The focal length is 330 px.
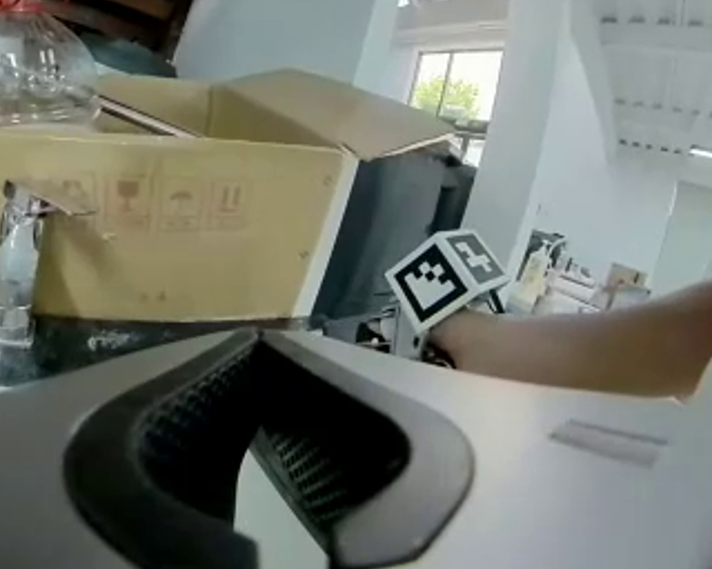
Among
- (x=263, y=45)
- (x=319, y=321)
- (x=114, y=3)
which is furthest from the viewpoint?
(x=114, y=3)

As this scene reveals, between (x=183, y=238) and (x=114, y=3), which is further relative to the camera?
(x=114, y=3)

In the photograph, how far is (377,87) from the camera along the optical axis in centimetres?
76.0

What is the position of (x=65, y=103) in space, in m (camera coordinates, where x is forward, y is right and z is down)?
(0.305, -0.402, -0.236)

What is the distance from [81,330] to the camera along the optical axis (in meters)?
0.316

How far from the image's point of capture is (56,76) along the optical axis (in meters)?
0.264

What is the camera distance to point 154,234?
335 mm

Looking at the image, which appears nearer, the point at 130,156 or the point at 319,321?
the point at 130,156

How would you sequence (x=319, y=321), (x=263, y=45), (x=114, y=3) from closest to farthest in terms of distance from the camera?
(x=319, y=321)
(x=263, y=45)
(x=114, y=3)

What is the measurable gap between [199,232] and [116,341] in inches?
6.47

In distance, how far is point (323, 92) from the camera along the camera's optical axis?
659 millimetres

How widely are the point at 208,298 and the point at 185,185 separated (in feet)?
0.581

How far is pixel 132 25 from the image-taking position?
1.284 meters

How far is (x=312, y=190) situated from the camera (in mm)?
437

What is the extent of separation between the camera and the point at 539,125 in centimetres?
119.5

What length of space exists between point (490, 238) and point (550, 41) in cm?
83.0

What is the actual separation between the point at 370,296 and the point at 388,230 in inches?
8.95

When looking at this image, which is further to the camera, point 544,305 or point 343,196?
point 544,305

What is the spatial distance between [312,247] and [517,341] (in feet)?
0.993

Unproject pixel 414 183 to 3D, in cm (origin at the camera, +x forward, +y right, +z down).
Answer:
(113.1, 20.8, -33.0)

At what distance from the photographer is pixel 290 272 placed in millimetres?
512

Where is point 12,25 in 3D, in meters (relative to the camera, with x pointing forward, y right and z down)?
(0.190, -0.429, -0.308)

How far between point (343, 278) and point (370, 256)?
0.110 metres
